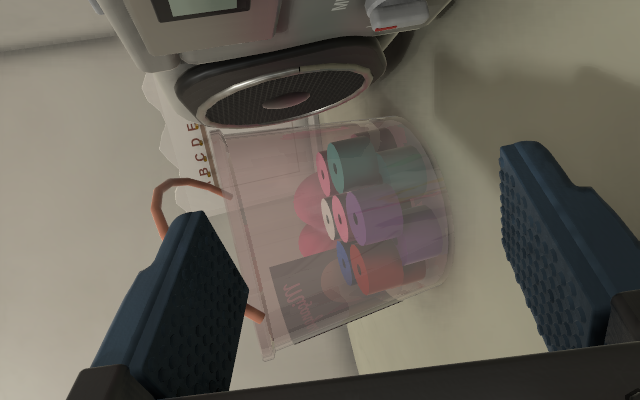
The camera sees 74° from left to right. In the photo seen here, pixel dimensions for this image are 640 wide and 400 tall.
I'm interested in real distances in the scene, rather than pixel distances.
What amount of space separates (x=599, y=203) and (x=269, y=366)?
60.8 centimetres

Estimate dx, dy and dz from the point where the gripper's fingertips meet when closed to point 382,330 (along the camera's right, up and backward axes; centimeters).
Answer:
(5.5, -13.0, -32.5)

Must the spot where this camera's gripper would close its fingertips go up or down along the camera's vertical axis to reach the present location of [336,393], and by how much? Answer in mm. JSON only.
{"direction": "down", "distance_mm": 20}

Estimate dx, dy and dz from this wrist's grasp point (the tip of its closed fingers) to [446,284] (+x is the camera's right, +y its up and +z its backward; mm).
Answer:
(73, -47, -152)

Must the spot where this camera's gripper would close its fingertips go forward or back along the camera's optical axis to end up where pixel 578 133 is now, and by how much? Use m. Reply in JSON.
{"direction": "forward", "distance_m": 0.022}

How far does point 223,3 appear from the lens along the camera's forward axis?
133 millimetres

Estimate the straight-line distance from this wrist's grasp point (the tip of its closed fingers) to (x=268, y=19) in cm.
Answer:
8.4

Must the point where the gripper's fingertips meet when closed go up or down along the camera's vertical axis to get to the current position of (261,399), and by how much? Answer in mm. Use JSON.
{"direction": "down", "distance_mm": 23}

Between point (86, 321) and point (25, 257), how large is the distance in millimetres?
118

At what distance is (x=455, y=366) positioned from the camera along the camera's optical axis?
6.2 centimetres

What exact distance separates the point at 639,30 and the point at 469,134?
0.318ft

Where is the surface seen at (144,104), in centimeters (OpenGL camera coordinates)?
(-25.4, 13.8, -61.8)

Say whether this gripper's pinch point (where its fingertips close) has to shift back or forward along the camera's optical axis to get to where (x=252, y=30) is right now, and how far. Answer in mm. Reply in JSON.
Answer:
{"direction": "forward", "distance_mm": 31}

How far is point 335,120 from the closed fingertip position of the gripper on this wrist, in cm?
32.7

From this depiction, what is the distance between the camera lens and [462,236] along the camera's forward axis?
248 millimetres

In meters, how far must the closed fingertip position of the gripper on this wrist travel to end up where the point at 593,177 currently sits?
0.09

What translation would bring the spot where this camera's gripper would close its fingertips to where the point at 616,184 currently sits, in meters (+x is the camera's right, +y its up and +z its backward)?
(0.088, 0.014, -0.012)

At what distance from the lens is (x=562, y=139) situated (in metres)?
0.16

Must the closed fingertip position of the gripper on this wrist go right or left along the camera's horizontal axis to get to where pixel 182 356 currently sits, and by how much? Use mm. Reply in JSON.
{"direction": "left", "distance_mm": 44}

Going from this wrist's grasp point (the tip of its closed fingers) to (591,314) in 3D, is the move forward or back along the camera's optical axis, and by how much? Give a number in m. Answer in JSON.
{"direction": "back", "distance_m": 0.059}
